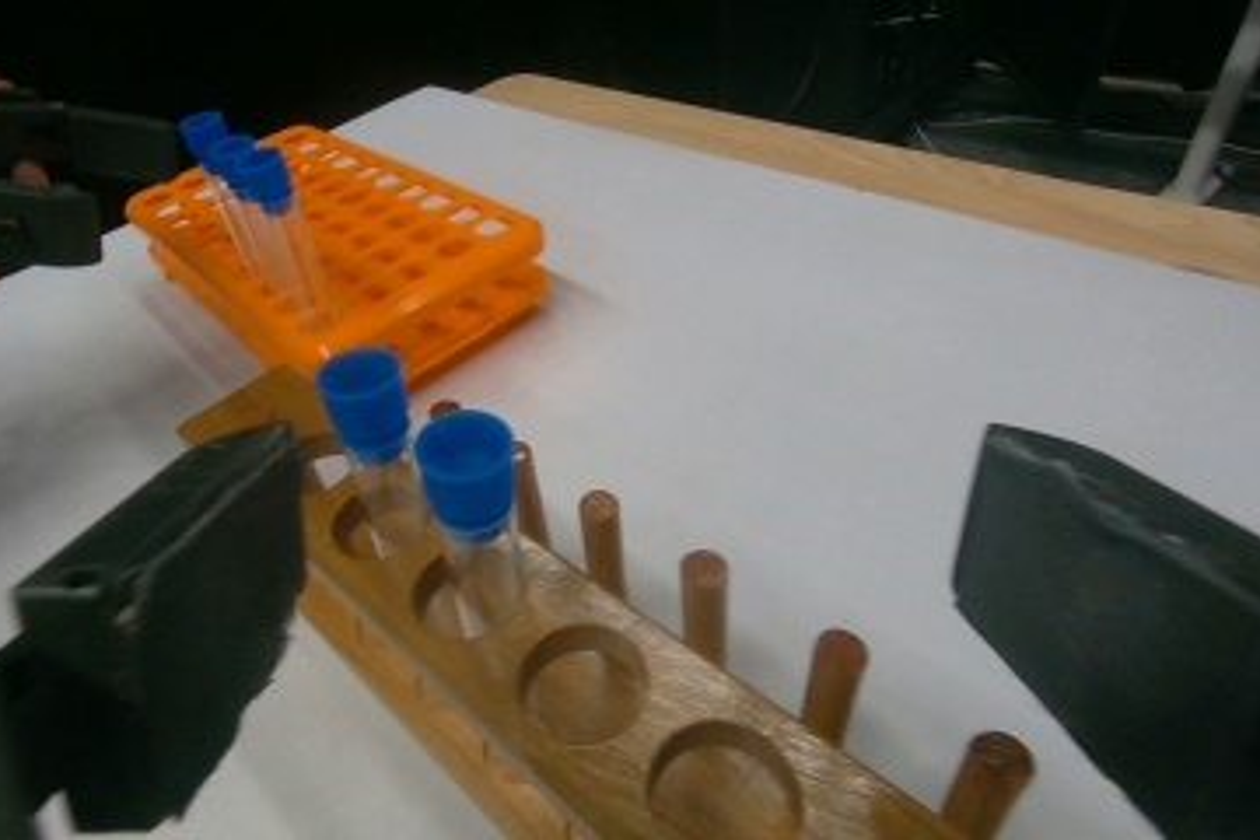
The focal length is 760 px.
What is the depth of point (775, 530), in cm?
25.4
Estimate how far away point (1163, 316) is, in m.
0.300
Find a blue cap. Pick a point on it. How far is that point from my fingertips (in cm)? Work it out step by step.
Where the fingertips would meet: at (612, 464), depth ≈ 11.2 cm
Blue cap: at (463, 446), depth ≈ 12.6 cm
Forward = object depth - fingertip depth = 12.6 - 11.2 = 1.4 cm
Right of the fingertips ≈ -2.3 cm
Down from the fingertips ≈ -0.2 cm
Total distance = √(forward² + right² + down²) = √(1.4² + (-2.3)² + (-0.2)²) = 2.7 cm
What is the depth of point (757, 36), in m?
1.473
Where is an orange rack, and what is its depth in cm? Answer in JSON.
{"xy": [435, 278], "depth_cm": 31.7}
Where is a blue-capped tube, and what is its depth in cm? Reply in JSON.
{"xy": [358, 376], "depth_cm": 14.5}
